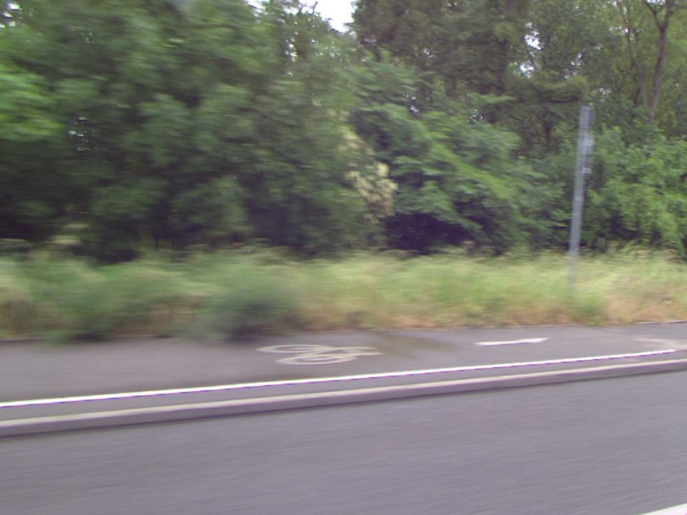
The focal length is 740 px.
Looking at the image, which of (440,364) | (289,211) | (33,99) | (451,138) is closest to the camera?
(440,364)

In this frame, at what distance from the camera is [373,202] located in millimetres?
16437

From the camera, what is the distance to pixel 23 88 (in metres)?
11.7

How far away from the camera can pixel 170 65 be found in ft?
40.1

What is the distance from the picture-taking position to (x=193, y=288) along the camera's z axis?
9.27 m

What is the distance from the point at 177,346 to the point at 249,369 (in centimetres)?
101

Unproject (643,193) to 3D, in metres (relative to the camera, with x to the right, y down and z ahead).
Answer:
(9.08, -1.85, 21.54)

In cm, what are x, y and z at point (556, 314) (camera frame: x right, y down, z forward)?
(354, 91, 1199)

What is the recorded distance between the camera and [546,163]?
22.8m

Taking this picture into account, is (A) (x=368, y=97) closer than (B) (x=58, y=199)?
No

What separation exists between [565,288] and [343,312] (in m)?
4.25

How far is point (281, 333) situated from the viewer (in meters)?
9.43

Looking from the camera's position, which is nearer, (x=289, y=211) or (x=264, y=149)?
(x=264, y=149)

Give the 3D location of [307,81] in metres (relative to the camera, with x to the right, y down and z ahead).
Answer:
(-0.65, -3.20, 14.09)

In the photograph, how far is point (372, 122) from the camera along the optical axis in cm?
1888

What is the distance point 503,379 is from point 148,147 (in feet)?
24.2

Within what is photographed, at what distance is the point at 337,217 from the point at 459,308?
3545 millimetres

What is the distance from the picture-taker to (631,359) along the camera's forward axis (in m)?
8.55

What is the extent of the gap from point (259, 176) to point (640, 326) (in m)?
6.65

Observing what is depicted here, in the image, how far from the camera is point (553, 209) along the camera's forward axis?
22.7 m

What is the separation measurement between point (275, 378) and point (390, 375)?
96.9 inches

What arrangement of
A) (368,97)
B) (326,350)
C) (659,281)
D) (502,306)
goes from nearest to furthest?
(326,350), (502,306), (659,281), (368,97)

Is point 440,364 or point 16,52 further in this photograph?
point 16,52
